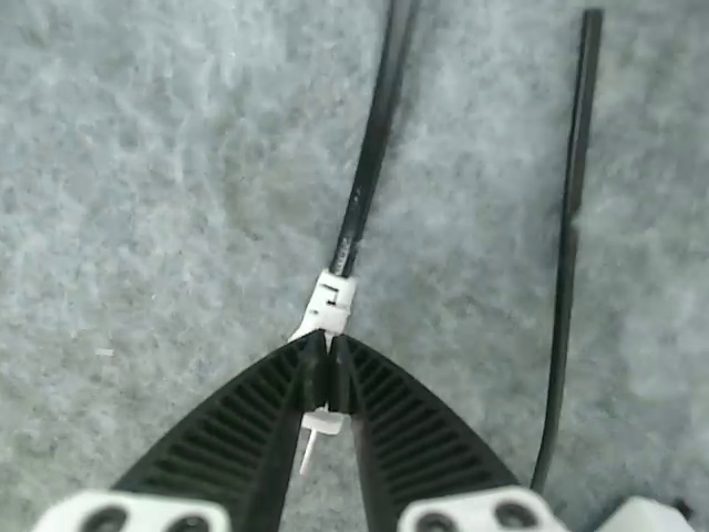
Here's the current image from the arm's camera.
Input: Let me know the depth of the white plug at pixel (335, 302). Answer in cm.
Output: 12.9 cm
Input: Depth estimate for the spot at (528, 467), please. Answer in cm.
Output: 15.1 cm
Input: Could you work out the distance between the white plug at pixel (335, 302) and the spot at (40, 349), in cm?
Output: 7.6 cm
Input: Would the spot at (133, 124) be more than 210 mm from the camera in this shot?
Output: No
